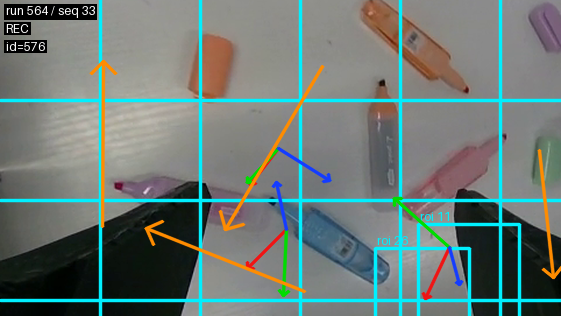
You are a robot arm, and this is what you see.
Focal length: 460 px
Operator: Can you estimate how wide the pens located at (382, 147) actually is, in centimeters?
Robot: 2.5
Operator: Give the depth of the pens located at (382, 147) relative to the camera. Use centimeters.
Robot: 35.8
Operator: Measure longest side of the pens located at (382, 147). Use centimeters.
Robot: 10.5
